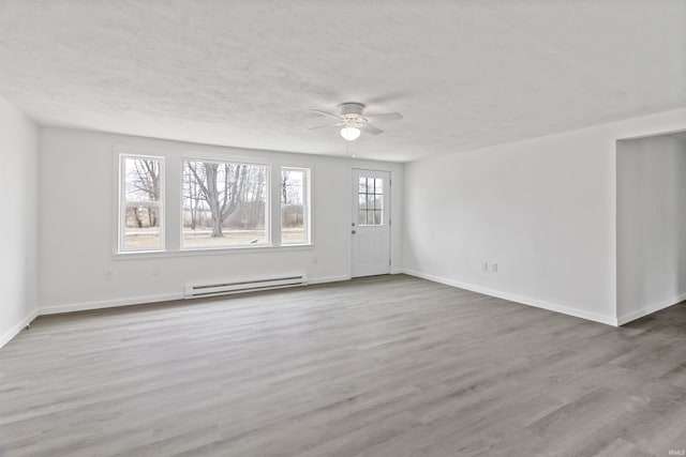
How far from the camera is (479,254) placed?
5566 millimetres

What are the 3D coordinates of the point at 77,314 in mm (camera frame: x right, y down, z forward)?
(-3403, 1100, 4340)

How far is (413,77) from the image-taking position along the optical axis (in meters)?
2.69

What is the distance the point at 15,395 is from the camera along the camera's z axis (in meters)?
2.39

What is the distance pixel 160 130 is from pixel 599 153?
542 cm

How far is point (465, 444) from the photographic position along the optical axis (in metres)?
1.90

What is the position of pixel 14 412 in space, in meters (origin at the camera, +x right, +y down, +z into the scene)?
(-2.12, 1.19, 2.19)

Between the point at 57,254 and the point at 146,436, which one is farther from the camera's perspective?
the point at 57,254

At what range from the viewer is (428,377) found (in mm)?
2682

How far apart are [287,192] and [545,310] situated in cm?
438

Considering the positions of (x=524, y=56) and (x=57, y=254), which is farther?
(x=57, y=254)

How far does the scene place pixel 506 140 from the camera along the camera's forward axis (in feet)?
16.1

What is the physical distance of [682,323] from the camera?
154 inches

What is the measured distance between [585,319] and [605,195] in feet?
4.95

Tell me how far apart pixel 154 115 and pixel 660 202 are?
6.39 m

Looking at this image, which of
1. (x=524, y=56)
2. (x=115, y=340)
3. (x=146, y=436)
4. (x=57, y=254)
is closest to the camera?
(x=146, y=436)

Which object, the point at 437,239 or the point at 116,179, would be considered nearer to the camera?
the point at 116,179

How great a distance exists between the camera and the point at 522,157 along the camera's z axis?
486 centimetres

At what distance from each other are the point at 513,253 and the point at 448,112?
2552mm

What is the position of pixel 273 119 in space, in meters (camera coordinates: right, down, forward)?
(-0.79, -1.24, 3.84)

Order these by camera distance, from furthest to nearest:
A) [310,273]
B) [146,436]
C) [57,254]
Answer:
[310,273] > [57,254] > [146,436]

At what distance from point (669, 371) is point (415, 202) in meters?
4.66

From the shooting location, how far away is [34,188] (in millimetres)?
4129
